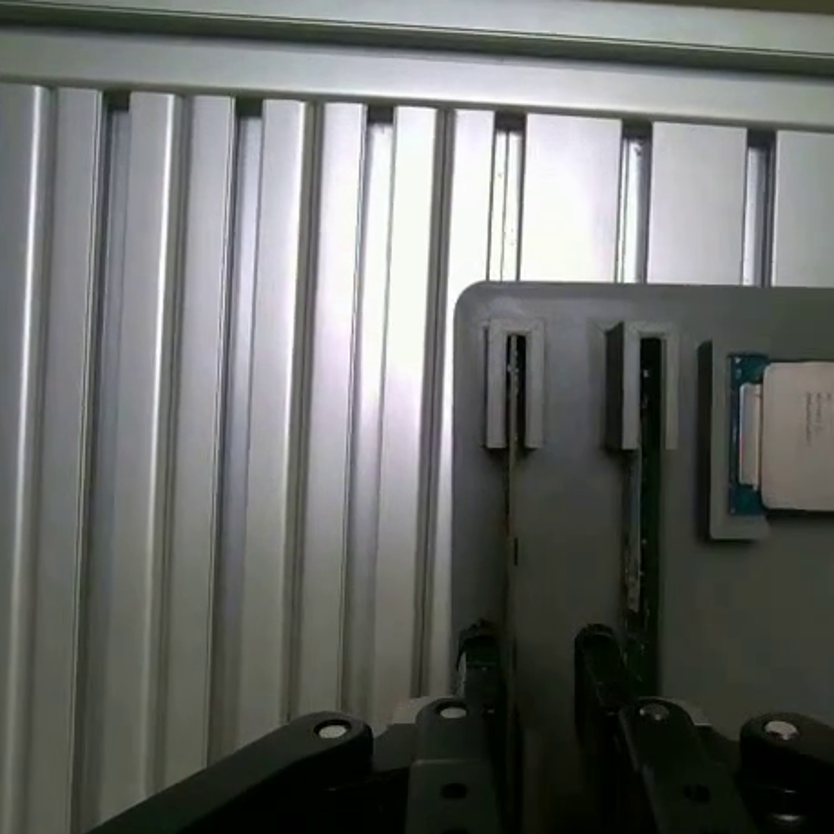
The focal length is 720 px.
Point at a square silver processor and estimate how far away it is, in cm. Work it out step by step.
Pixel: (825, 439)
Opposite edges: (825, 363), (825, 510)
Size in the image = 510 - 363 = 147 px
Real size: about 4.1 cm
Distance = focal length * real size / size in the image = 720 * 4.1 / 147 = 20.1 cm
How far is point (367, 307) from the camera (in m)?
0.217
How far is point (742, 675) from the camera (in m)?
0.213
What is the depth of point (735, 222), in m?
0.220
